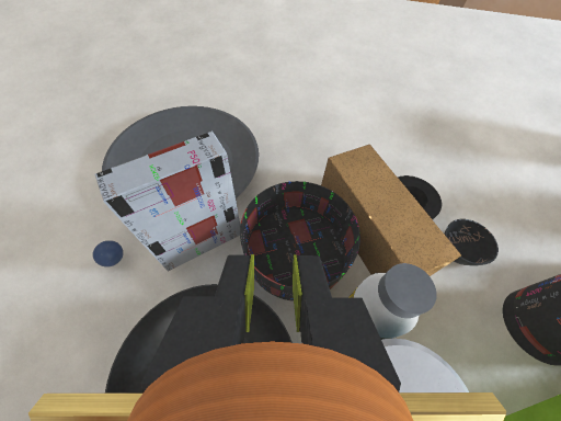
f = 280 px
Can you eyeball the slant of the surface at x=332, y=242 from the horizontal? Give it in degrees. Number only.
0
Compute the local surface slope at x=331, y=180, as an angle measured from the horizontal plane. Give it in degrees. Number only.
90
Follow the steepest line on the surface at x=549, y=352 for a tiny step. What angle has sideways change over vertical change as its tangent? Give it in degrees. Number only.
0
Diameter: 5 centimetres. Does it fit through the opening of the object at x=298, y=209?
Yes
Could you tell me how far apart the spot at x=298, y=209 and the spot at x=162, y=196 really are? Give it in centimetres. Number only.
17
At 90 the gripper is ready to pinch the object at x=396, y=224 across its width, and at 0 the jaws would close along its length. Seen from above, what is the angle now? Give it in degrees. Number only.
66
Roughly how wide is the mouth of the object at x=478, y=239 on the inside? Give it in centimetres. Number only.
5
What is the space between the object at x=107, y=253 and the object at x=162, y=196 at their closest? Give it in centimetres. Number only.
3
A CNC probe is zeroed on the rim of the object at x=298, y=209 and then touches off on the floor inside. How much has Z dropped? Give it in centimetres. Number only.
5
